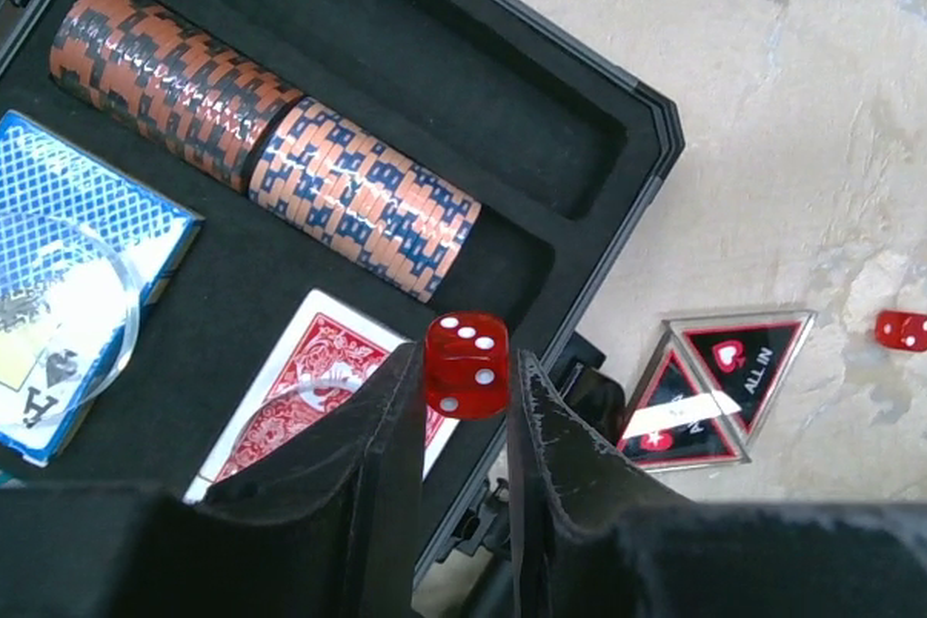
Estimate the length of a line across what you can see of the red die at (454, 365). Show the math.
Actual span ≈ 1.6 cm
Edges: (423, 365), (508, 365)
Span in the image = 508 − 423 = 85 px
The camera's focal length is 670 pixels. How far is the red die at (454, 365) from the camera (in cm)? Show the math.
Distance = focal length × actual span ÷ span in the image = 670 × 1.6 ÷ 85 = 12.6 cm
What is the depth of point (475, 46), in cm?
25.2
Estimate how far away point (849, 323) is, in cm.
31.1
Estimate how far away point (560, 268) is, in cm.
23.6
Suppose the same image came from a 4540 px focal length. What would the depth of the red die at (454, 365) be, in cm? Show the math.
Distance = focal length × actual span ÷ span in the image = 4540 × 1.6 ÷ 85 = 85.5 cm
